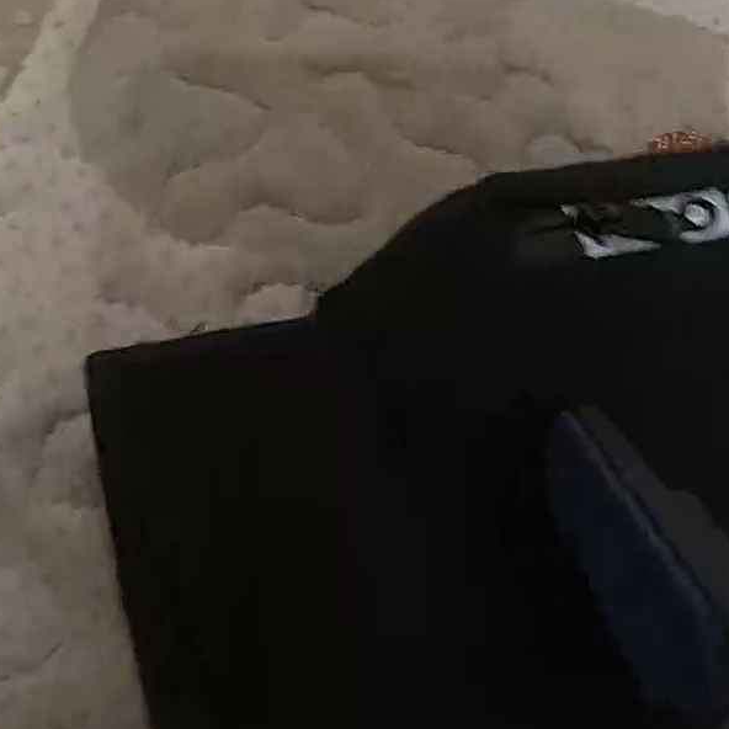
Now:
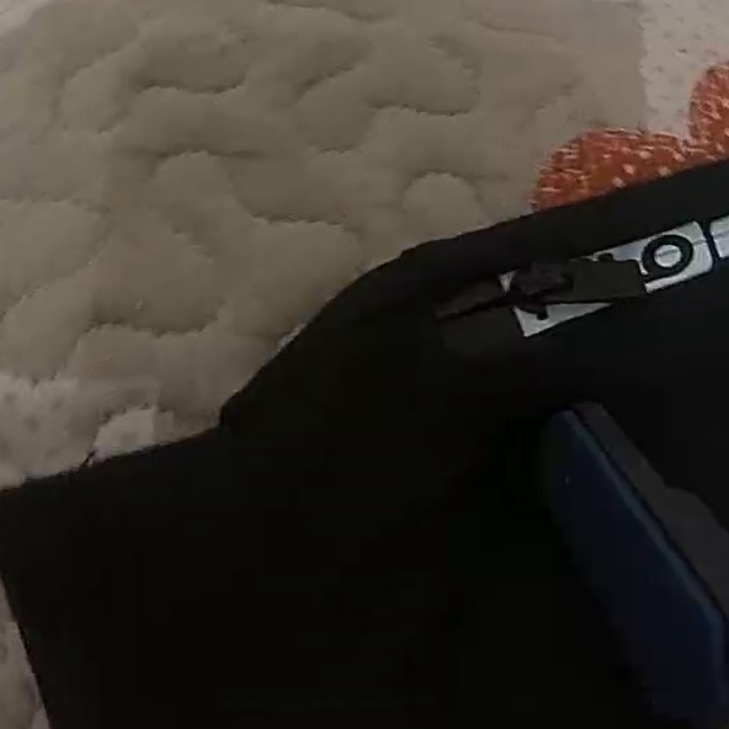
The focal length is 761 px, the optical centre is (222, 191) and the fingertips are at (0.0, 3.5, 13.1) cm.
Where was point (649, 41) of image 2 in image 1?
out of view
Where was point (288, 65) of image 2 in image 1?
[438, 19]
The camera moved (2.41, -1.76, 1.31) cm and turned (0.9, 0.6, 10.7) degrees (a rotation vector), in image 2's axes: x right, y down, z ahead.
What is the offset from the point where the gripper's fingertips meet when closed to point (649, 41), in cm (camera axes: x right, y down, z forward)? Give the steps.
Same point in image 1: out of view, so can't triangulate
Estimated depth ≈ 14.1 cm
Right of the camera ≈ 9.1 cm
Down from the camera ≈ -3.2 cm
From the fingertips = (right, down, depth) − fingertips = (9.1, -3.2, 14.1) − (0.0, 3.5, 13.1) = (9.1, -6.7, 1.0) cm
Would closing now pinch that exact spot? no
